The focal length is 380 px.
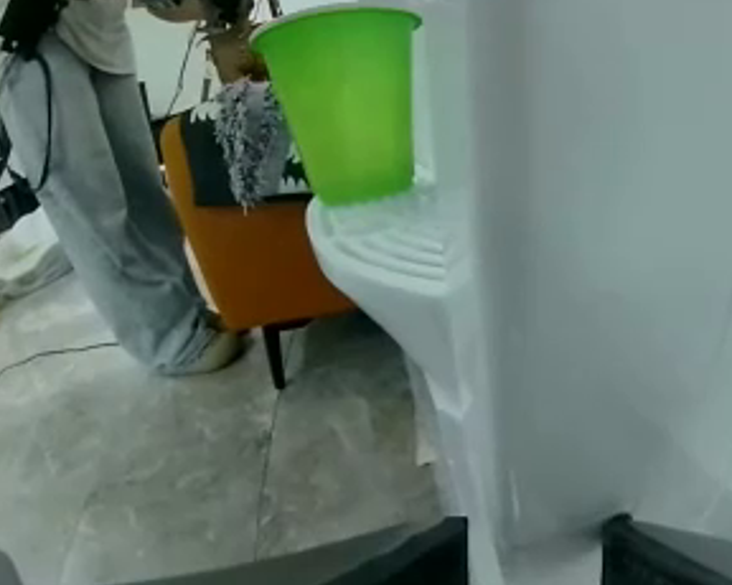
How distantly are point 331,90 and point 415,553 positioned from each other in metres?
0.157

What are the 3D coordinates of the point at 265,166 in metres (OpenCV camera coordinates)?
(-0.159, -0.190, 0.624)

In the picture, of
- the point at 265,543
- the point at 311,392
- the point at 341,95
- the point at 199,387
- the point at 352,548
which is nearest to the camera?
the point at 352,548

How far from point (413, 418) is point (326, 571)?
645 millimetres

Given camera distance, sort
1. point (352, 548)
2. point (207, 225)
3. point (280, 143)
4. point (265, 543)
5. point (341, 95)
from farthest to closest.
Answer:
point (207, 225) > point (280, 143) > point (265, 543) > point (341, 95) > point (352, 548)

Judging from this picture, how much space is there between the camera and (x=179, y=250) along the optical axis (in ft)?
3.571

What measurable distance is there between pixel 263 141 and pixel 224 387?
55.8 centimetres

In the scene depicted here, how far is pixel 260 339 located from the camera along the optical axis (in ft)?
3.566

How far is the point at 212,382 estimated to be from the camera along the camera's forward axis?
3.130 feet

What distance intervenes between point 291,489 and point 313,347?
0.417 metres

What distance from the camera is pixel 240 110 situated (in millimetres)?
611

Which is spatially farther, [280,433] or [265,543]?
[280,433]

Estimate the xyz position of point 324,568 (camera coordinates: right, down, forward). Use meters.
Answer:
(-0.012, 0.051, 0.067)

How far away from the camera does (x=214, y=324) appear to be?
1.081 metres

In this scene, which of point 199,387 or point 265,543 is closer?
point 265,543

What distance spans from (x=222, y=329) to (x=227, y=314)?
0.307 meters

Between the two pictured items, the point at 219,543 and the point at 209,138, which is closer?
the point at 219,543

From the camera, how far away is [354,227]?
155 mm

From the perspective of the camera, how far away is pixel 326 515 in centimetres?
54.7

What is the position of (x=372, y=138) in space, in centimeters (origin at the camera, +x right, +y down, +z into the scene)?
(0.0, -6.3, 16.3)

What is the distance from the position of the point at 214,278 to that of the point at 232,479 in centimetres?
34.8

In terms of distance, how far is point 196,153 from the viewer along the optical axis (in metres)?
0.650

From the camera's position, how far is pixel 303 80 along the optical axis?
0.503 ft
